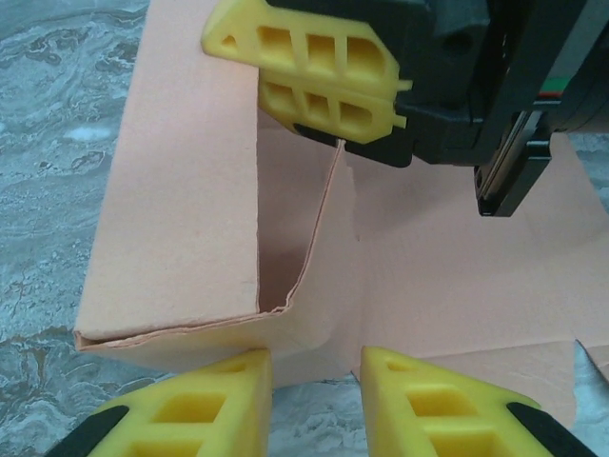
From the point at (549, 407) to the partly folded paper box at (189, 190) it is 162 millimetres.
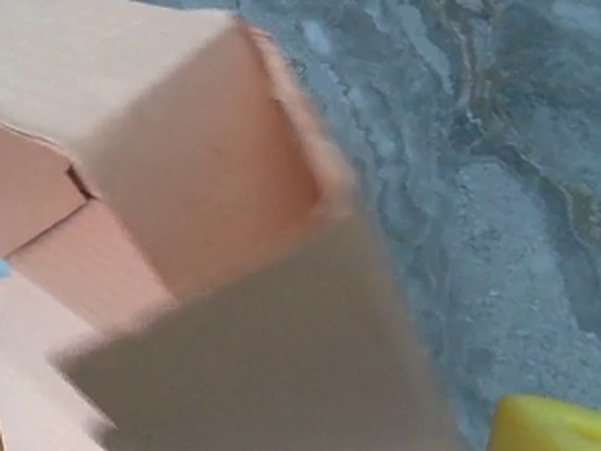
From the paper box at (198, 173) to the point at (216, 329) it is 24 millimetres.
